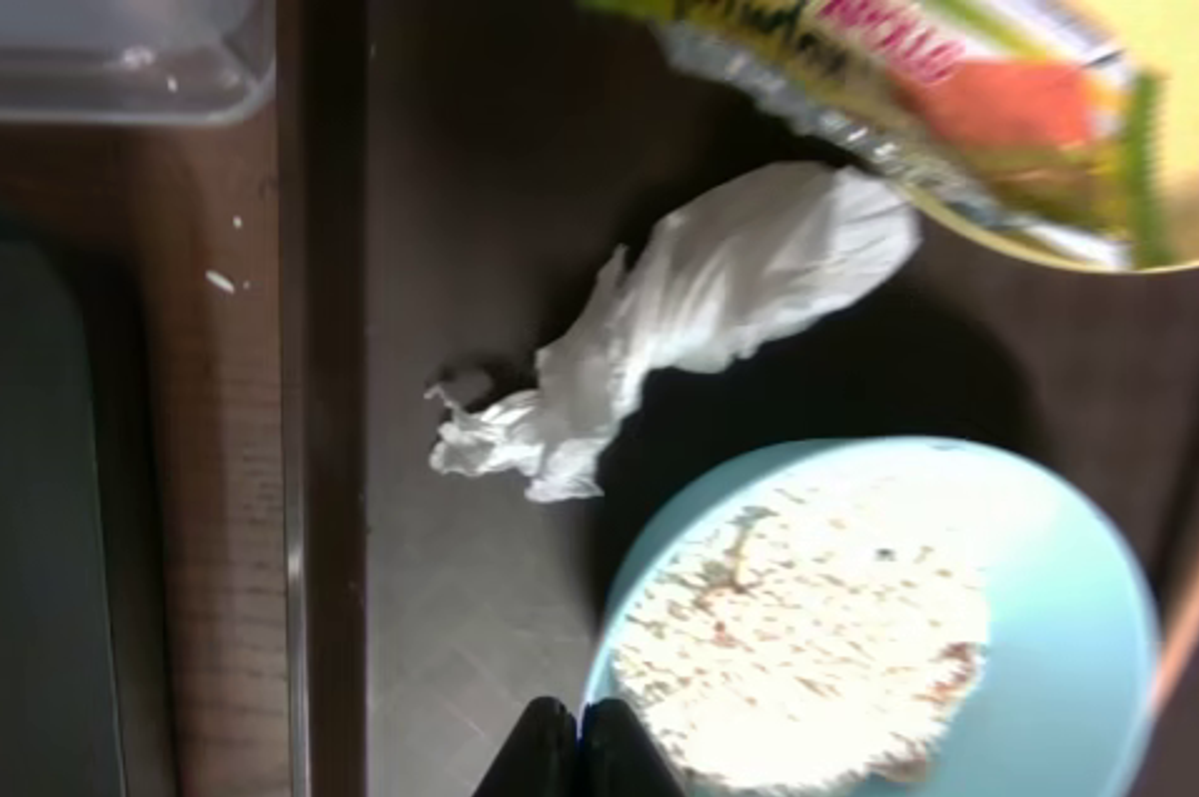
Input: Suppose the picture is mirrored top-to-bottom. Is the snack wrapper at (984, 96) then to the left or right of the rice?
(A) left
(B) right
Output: (B) right
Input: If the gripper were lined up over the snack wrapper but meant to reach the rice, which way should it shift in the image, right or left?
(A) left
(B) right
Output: (A) left
